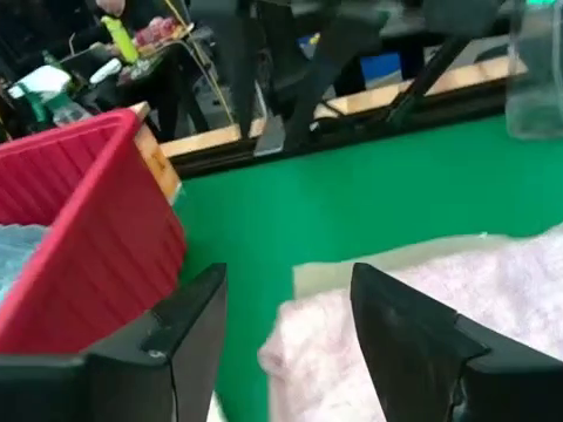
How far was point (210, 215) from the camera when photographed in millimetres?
591

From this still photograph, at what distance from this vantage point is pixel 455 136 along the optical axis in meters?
0.543

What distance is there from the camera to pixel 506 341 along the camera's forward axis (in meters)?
0.066

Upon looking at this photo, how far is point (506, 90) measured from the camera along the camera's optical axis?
556mm

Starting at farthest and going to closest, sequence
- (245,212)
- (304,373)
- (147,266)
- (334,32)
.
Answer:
(245,212)
(147,266)
(304,373)
(334,32)

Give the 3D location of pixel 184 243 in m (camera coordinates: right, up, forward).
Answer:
(-0.141, -0.047, 0.541)

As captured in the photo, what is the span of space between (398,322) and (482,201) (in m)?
0.415

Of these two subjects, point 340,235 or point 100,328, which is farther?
point 340,235

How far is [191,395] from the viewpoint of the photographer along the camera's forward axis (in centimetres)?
6.6

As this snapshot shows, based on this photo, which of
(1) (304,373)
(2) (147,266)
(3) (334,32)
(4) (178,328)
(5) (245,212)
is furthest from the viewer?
(5) (245,212)

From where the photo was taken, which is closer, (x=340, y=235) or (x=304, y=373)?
(x=304, y=373)

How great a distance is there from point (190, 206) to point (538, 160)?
48.3cm

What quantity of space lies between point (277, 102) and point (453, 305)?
422mm

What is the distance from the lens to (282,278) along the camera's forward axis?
1.480 ft

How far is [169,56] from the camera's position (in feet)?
6.157

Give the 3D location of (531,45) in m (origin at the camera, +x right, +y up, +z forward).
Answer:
(0.285, 0.190, 0.456)

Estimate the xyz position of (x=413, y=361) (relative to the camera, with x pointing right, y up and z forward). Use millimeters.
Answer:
(26, -30, 77)

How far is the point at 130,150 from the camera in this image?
0.407 metres

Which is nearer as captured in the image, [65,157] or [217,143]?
[65,157]

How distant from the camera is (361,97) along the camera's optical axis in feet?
2.196

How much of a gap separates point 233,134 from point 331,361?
1.817 feet

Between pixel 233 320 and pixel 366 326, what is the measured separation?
1.140ft

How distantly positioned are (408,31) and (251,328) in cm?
62.0
